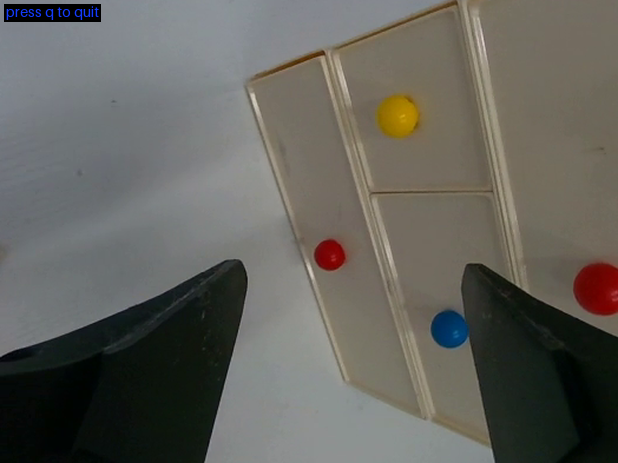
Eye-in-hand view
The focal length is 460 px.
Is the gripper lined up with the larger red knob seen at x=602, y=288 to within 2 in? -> no
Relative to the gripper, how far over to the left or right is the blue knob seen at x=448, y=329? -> right 1.8 in
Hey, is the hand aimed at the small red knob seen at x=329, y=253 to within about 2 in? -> no
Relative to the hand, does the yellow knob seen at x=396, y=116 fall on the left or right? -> right
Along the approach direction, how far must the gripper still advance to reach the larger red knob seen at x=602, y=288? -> roughly 0.2 in
